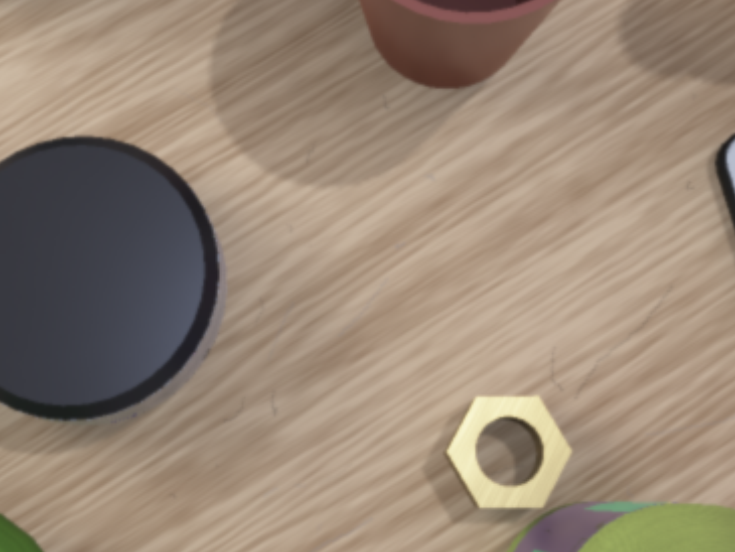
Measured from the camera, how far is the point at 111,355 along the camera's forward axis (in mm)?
389

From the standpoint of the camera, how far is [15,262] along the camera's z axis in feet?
1.288

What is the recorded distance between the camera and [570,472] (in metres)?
0.420

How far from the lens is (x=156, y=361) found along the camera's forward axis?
38.9 centimetres

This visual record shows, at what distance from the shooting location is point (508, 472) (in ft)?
1.378

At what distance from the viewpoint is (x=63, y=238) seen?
0.394 meters

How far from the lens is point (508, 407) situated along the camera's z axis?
0.406 m

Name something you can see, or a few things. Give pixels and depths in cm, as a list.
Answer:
- can (79,281): 39.2 cm
